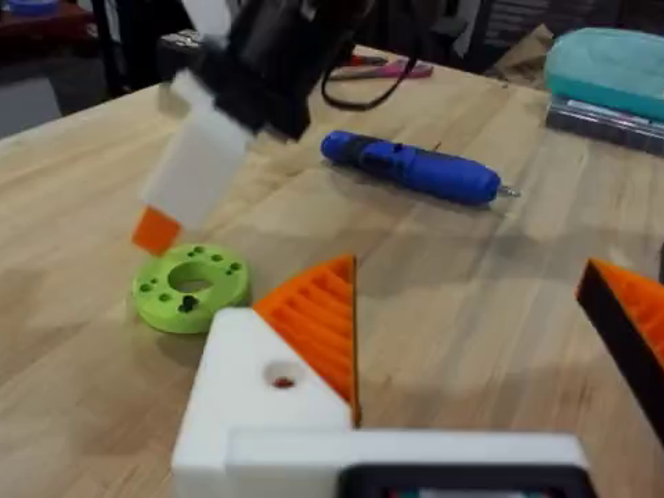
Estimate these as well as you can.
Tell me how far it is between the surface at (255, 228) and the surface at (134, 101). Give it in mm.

347

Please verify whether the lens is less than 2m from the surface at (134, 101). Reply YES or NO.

YES

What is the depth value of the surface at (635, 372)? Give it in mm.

140

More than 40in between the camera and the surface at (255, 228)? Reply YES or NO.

NO

